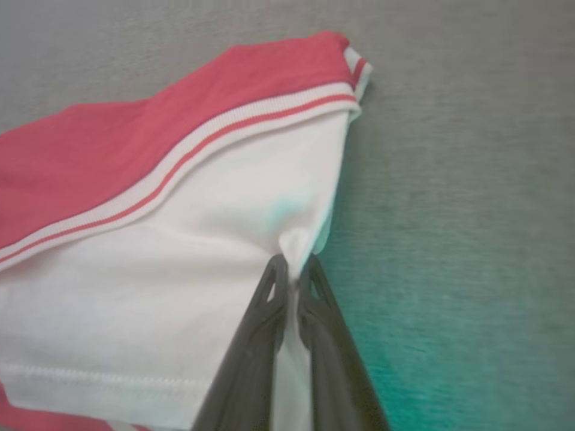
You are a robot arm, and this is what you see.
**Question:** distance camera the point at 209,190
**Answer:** 11.7cm

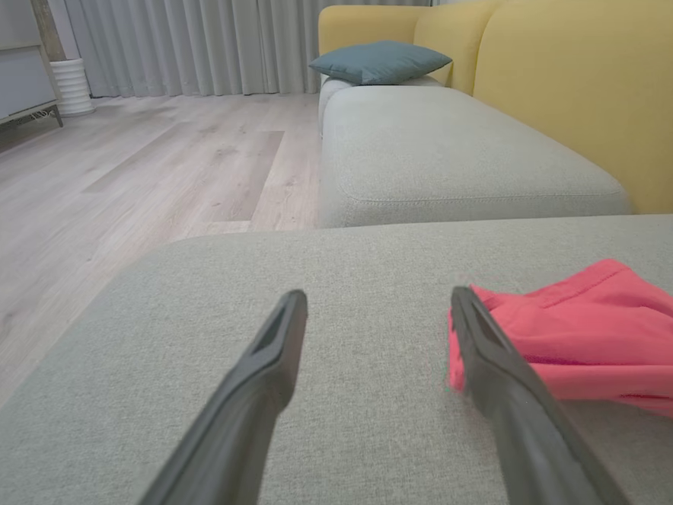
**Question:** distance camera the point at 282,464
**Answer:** 20.4cm

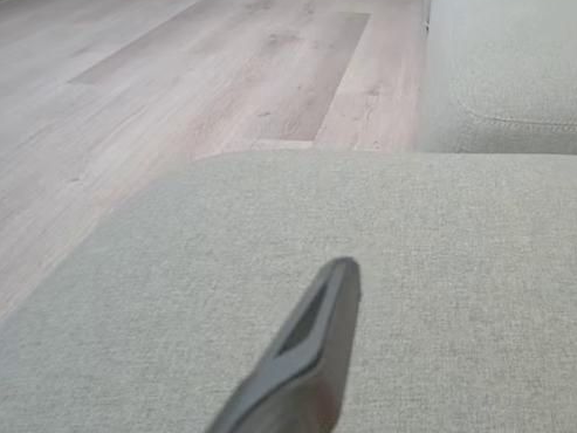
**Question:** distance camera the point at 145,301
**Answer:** 34.2cm

